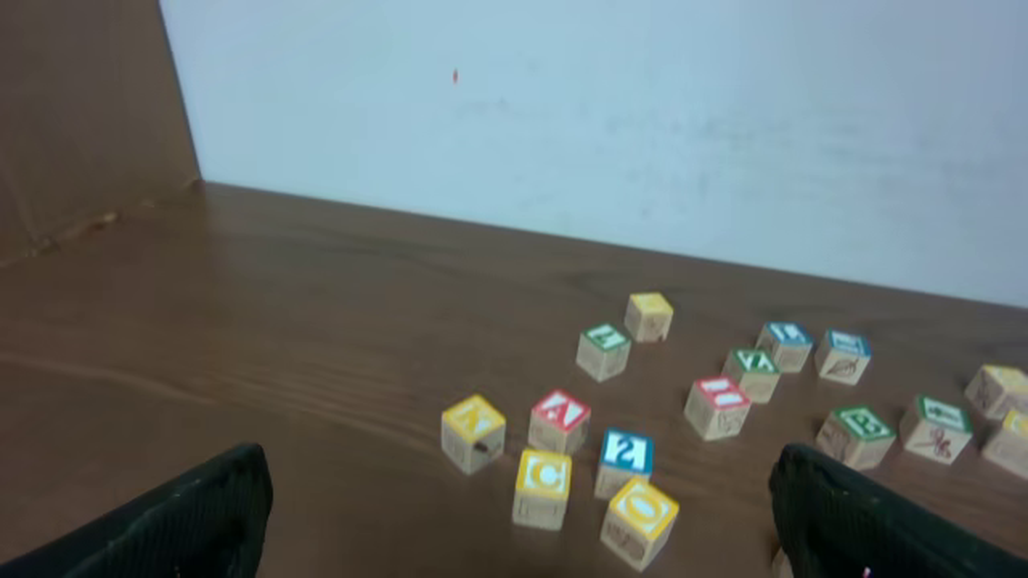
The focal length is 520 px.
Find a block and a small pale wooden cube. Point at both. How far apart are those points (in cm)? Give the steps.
Block: pixel (473, 419), depth ≈ 32.7 cm
Small pale wooden cube: pixel (937, 423), depth ≈ 35.9 cm
Gap in the image plane ≈ 32.0 cm
Depth gap = 35.9 − 32.7 = 3.2 cm
Total distance = √(gap in the image plane² + depth gap²) = √(32.0² + 3.2²) = 32.2 cm
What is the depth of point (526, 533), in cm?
29.6
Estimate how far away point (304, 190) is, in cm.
67.9
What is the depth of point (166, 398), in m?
0.360
